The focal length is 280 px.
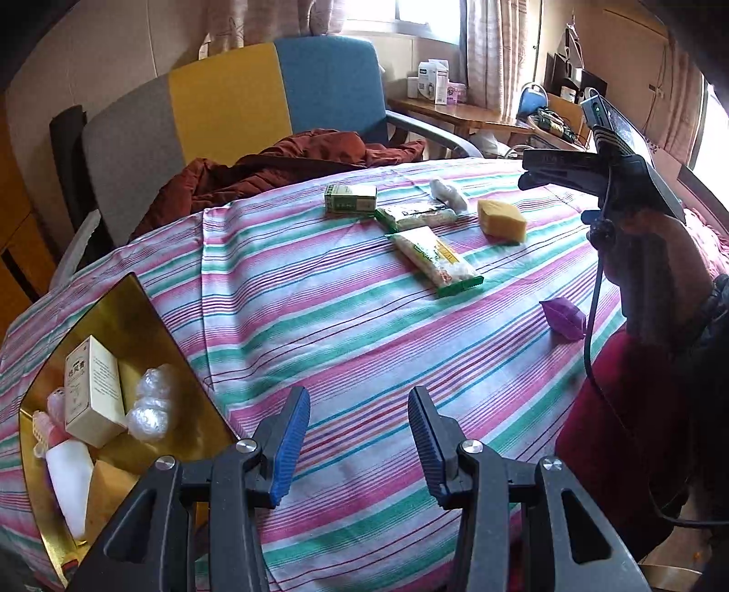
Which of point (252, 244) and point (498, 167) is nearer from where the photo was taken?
point (252, 244)

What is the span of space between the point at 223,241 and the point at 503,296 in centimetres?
37.3

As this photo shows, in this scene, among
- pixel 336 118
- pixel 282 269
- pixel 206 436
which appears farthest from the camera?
pixel 336 118

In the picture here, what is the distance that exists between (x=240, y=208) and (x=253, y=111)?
0.599 metres

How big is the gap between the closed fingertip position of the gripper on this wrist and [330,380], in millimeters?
91

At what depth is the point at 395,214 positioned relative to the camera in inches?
13.63

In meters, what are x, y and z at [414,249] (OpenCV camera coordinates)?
(0.062, -0.076, 0.298)

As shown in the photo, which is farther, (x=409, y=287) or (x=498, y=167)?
(x=498, y=167)

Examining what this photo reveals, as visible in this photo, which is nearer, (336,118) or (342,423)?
(342,423)

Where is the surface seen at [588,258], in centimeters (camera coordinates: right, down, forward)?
(36.7, -9.6, 32.7)

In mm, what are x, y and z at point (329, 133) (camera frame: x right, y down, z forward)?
(-65, -418, 531)

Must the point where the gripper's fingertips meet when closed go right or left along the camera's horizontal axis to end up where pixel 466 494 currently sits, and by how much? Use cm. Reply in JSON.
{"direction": "right", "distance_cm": 3.1}

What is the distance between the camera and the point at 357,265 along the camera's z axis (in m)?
0.305

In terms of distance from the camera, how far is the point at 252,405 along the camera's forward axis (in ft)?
0.697

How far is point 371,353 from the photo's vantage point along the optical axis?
23.4cm

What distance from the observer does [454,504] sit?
65mm

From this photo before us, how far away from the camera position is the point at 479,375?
217 millimetres

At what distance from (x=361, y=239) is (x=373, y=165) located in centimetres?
29.2

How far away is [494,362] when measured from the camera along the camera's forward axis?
224 millimetres

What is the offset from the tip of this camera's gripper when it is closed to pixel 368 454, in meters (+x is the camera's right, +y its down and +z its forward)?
(0.007, 0.060, 0.050)

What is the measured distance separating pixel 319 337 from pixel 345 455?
10.5 centimetres

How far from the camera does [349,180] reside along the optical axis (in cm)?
44.8

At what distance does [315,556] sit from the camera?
0.137 meters

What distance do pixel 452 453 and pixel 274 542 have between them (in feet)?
0.514

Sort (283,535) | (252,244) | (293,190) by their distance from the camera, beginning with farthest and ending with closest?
(293,190) → (252,244) → (283,535)

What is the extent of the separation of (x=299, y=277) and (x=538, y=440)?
10.93 inches

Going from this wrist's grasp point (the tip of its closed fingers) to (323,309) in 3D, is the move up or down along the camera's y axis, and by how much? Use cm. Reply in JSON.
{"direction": "up", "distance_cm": 4.3}
